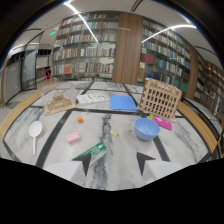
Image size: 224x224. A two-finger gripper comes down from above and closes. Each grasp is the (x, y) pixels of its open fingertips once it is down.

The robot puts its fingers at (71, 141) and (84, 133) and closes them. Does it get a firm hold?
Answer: No

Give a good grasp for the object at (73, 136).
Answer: [[65, 142], [80, 135]]

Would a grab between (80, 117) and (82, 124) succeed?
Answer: Yes

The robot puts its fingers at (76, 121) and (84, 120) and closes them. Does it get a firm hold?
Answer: Yes

